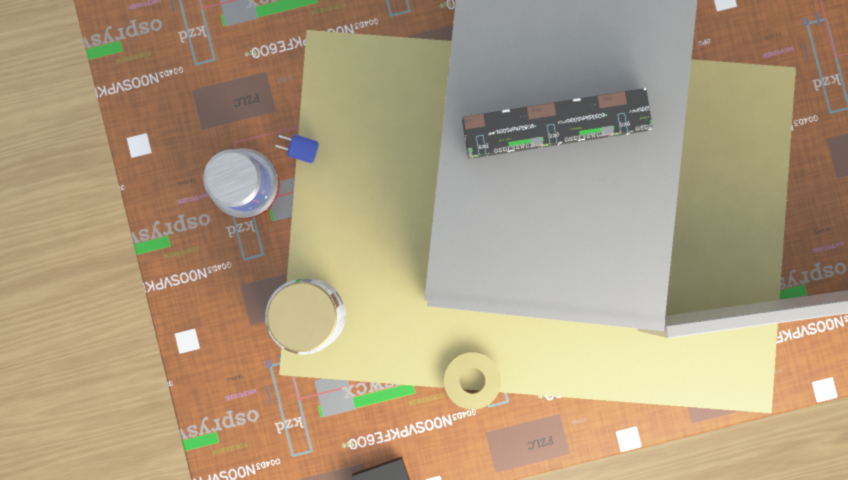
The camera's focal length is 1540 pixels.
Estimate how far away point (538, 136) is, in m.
1.64
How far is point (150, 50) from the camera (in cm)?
191.8
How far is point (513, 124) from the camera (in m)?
1.64
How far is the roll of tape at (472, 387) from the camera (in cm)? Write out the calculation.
Real size ≈ 6.9 cm
Opposite edges: (472, 352), (472, 408)
Apparent size = 408 − 352 = 56 px
Depth = focal length × real size / apparent size = 1540 × 6.9 / 56 = 189.8 cm
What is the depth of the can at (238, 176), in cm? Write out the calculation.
Real size ≈ 6.5 cm
Opposite edges: (228, 207), (246, 153)
Apparent size = √((246 − 228)² + (207 − 153)²) = 57 px
Depth = focal length × real size / apparent size = 1540 × 6.5 / 57 = 175.6 cm
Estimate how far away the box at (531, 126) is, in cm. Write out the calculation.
Real size ≈ 19.8 cm
Opposite edges: (465, 137), (649, 109)
Apparent size = √((649 − 465)² + (137 − 109)²) = 186 px
Depth = focal length × real size / apparent size = 1540 × 19.8 / 186 = 163.9 cm
